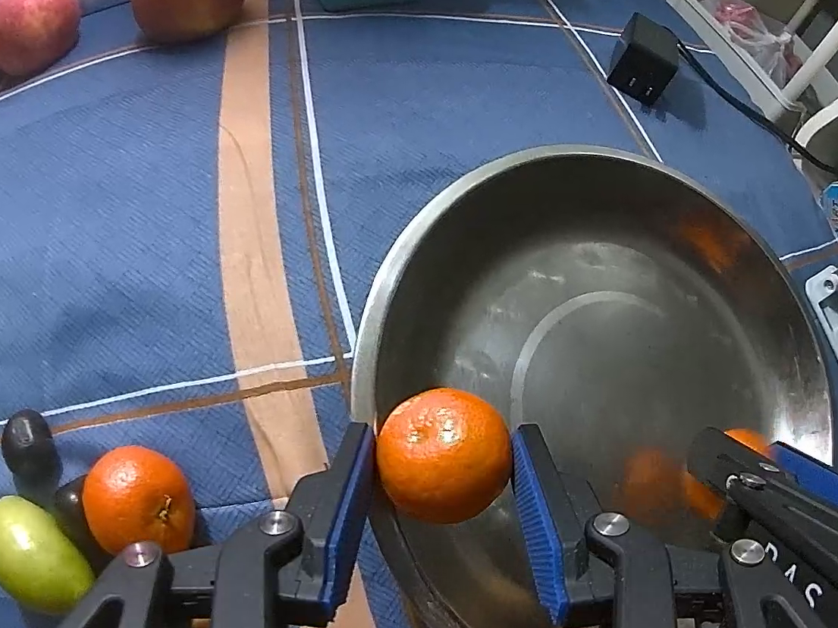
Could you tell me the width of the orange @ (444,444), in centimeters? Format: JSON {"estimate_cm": 3.4}
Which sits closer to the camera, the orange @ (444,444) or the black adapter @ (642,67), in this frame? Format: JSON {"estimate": "orange"}
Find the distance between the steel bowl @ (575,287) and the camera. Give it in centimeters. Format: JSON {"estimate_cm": 20.5}
